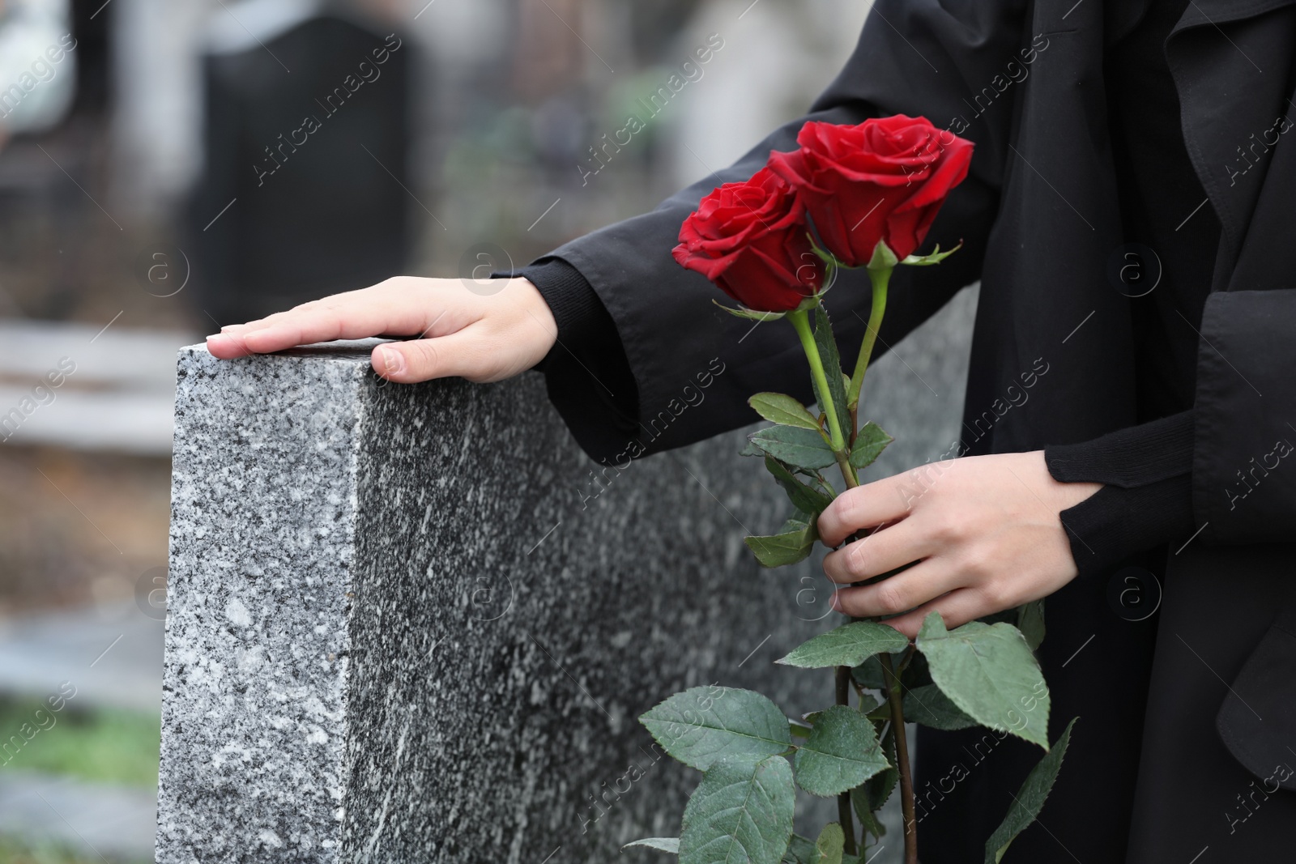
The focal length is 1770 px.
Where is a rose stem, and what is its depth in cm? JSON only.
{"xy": [850, 481], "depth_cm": 91.9}
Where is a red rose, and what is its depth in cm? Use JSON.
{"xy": [874, 181], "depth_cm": 82.2}
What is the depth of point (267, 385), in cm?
90.5
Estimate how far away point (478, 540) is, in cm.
103.5
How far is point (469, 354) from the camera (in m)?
0.960
